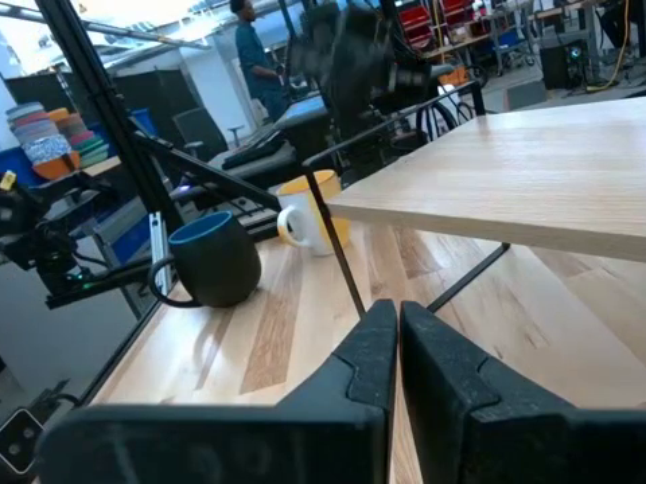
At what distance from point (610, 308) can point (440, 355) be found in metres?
0.31

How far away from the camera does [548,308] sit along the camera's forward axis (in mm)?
339

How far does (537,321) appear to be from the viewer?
0.33m

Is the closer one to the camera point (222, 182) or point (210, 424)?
point (210, 424)

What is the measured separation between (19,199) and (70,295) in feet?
0.66

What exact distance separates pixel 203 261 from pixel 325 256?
179 mm

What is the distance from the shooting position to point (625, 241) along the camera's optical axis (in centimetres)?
16.5

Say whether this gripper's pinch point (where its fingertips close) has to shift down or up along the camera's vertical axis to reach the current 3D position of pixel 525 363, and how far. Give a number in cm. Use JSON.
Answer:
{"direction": "down", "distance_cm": 6.7}

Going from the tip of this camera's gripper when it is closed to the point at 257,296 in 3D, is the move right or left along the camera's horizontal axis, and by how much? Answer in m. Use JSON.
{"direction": "left", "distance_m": 0.108}

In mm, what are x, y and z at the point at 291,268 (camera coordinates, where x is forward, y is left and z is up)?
(659, 45, -39)

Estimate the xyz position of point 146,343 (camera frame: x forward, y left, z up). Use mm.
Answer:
(595, 232, -134)

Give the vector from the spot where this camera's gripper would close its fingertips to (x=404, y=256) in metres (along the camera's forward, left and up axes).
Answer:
(0.422, -0.081, 0.002)

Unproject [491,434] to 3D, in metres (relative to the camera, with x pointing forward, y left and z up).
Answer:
(0.048, -0.019, -0.022)

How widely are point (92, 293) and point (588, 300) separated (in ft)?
2.86

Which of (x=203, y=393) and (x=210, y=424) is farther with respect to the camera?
(x=203, y=393)

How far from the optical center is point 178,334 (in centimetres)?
58.7

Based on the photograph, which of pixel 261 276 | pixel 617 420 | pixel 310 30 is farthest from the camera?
pixel 261 276

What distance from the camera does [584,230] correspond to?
0.582 feet

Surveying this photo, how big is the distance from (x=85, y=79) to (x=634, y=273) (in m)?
0.74

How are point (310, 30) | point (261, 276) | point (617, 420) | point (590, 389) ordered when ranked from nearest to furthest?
point (617, 420) < point (590, 389) < point (310, 30) < point (261, 276)

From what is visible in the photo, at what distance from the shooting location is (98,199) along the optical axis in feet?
3.41

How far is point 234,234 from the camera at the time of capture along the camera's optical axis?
0.58 meters

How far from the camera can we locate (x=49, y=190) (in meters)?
0.92

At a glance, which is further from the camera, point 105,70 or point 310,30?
point 105,70

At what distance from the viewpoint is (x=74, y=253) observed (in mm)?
894

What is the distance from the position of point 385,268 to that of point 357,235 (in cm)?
12.8

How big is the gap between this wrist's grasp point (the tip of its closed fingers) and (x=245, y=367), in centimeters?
37.4
